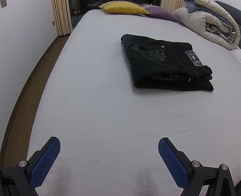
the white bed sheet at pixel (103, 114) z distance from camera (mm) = 215
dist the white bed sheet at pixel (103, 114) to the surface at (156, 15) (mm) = 1298
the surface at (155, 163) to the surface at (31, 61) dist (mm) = 1731
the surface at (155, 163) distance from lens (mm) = 160
